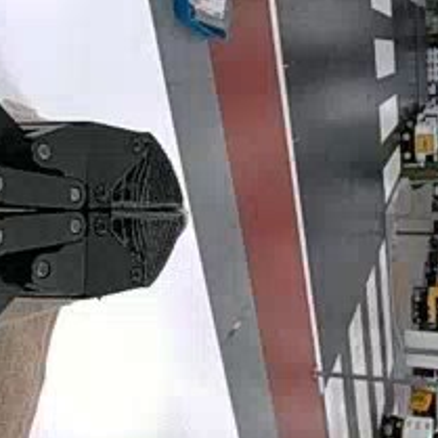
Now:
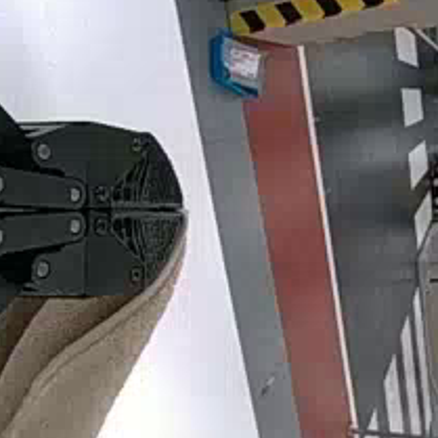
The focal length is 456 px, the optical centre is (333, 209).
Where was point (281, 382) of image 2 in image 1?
[248, 324]
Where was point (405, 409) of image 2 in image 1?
[368, 355]
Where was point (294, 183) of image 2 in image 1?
[262, 131]
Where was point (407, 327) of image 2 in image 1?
[373, 278]
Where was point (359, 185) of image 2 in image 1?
[328, 136]
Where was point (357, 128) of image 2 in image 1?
[328, 78]
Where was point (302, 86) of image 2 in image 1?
[272, 30]
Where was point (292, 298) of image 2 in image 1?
[259, 246]
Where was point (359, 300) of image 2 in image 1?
[326, 250]
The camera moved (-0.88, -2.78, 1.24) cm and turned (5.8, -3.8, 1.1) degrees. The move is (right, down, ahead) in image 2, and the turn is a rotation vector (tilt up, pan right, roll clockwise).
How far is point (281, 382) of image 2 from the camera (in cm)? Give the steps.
Same point in image 1: (248, 324)
Lens distortion: small
Corrected for the turn = (248, 324) rotated by (-5.8, 3.8, -1.1) degrees = (280, 374)
Parallax in y = 374 - 382 = -8 px, too small to triangulate
Depth by eye ≈ 242.3 cm
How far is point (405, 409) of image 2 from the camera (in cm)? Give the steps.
Same point in image 1: (368, 355)
Lens distortion: small
Corrected for the turn = (368, 355) rotated by (-5.8, 3.8, -1.1) degrees = (404, 408)
Parallax in x = 404 - 405 = -1 px, too small to triangulate
Depth by eye ≈ 533.4 cm
